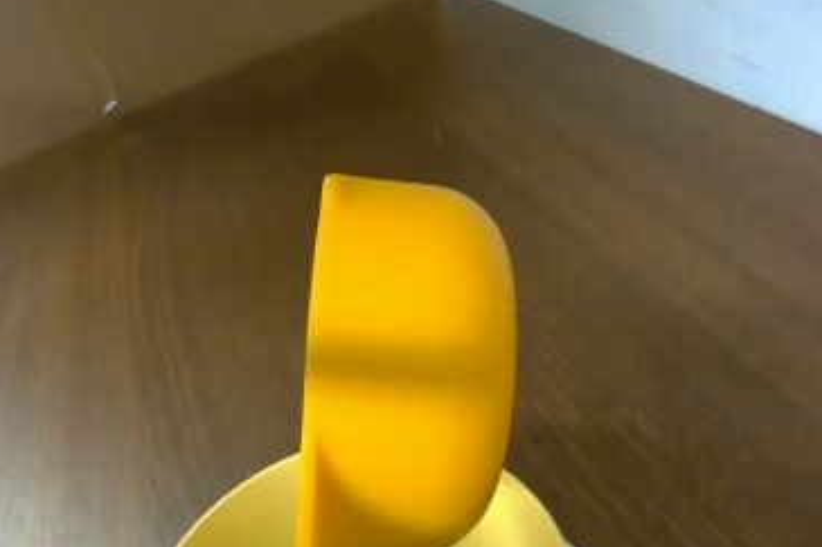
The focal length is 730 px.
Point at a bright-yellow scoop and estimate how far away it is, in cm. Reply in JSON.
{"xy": [415, 302], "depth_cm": 10.1}
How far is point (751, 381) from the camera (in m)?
0.311
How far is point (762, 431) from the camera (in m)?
0.291
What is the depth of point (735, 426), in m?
0.296
